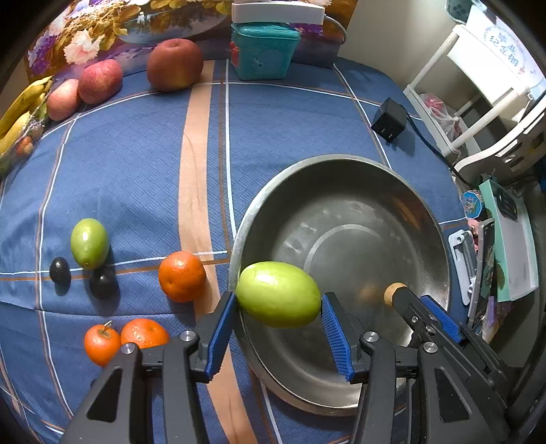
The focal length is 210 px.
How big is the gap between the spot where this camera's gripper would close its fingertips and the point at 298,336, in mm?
57

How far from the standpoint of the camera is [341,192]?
0.641 ft

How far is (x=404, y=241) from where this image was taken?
0.206 metres

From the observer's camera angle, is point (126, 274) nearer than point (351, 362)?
No

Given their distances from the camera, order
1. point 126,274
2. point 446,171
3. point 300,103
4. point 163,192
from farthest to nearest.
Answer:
point 446,171 > point 300,103 > point 163,192 > point 126,274

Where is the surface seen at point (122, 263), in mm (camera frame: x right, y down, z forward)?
(-131, 20, 143)

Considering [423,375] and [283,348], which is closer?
[423,375]

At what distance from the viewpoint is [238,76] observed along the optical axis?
0.220 m

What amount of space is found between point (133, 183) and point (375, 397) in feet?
0.731

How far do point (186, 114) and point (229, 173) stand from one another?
0.323ft

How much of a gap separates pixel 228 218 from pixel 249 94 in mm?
168

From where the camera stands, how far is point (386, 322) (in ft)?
0.590

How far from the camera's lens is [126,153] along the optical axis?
16.3 centimetres

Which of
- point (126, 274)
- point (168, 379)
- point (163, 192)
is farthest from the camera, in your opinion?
point (163, 192)

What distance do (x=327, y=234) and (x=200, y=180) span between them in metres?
0.125

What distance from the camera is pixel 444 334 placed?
81 mm

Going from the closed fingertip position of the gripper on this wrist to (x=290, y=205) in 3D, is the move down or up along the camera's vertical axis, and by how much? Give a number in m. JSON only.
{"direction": "up", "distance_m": 0.064}

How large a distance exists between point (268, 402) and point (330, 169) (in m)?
0.212

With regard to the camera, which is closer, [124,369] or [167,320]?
[124,369]

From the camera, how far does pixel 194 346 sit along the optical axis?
69mm

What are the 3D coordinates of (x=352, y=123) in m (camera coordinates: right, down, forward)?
(0.103, -0.158, 0.239)

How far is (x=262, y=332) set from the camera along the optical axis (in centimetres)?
14.3

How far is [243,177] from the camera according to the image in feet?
0.598

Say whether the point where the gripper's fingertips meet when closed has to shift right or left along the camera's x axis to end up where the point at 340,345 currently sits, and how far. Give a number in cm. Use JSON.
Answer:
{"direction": "right", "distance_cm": 2.7}

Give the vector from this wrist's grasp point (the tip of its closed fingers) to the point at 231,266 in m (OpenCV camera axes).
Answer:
(-0.029, -0.018, 0.003)

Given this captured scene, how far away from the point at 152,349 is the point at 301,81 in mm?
343

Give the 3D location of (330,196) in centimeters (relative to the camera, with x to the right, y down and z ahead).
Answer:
(5.2, -4.2, 19.3)
